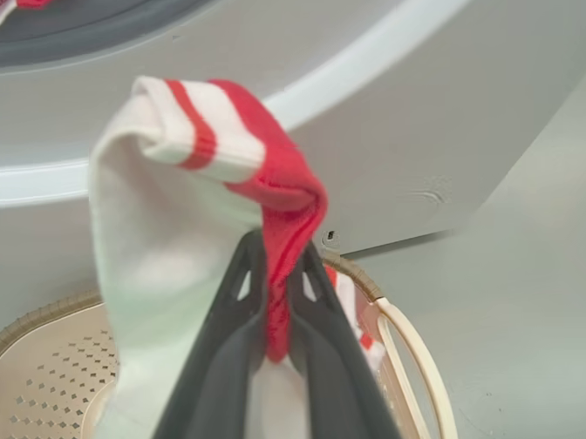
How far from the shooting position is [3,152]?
219mm

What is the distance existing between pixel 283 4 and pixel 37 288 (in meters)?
0.27

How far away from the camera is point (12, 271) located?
0.28 metres

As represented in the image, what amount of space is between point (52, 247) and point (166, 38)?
6.35 inches

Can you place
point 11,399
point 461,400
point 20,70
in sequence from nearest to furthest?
point 20,70, point 11,399, point 461,400

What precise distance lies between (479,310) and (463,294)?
2.3cm

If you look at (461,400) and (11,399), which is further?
(461,400)

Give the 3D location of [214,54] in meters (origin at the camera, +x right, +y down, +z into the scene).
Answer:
(-0.037, -0.078, 0.196)

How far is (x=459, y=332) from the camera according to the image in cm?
45.7

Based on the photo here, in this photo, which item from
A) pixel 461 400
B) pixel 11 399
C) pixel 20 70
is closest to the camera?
pixel 20 70

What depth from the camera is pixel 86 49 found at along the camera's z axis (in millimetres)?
185

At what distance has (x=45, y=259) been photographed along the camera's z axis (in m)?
0.28

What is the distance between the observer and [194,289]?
0.377ft

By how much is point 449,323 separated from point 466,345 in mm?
27

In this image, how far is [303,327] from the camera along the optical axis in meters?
0.08

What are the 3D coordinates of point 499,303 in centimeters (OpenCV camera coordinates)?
(23.1, 9.4, 48.1)

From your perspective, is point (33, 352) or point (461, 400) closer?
point (33, 352)

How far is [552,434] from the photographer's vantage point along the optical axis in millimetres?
429

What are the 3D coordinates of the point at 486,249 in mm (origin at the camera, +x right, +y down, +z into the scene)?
(230, 36, 510)

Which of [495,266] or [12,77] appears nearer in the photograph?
[12,77]

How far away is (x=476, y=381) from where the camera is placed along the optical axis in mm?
437

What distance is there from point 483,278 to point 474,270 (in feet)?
0.04

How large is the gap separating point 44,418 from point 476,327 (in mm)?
410
